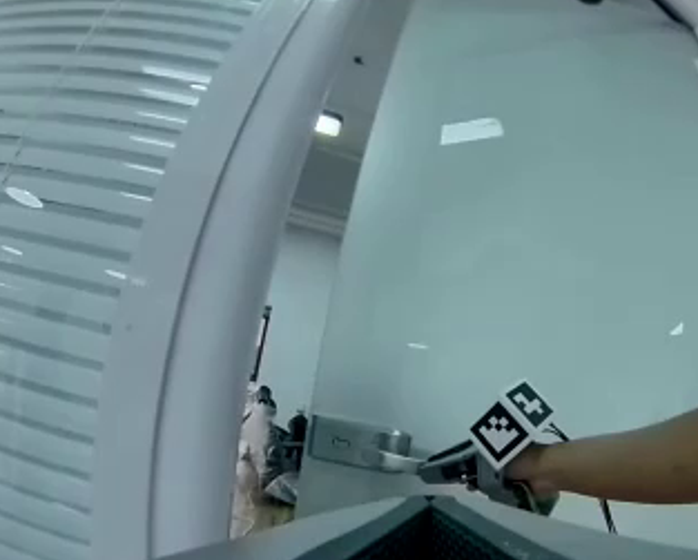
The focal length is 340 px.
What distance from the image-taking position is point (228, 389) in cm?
18.2

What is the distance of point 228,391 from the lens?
0.18 metres

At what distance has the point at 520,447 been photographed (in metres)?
0.30

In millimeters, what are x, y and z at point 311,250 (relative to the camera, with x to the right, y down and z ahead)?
(-448, -345, 4063)

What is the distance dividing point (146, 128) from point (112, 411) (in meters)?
0.21

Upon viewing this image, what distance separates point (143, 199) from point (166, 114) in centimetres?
7.4

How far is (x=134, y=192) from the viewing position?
241mm

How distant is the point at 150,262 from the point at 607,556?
9.76 inches

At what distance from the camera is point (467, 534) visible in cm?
7.1

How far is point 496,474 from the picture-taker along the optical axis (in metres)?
0.32

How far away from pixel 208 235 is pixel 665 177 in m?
0.81

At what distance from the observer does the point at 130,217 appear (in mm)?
237

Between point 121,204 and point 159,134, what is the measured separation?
0.201 feet

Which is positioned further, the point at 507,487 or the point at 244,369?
the point at 507,487

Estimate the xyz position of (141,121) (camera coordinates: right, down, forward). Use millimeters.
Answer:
(-168, -129, 254)

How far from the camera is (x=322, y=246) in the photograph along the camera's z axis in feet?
13.47

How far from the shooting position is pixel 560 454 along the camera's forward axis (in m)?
0.29

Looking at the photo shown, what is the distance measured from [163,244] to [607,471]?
442mm

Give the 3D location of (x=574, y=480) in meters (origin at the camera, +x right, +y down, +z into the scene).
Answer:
(0.243, 0.218, 0.273)
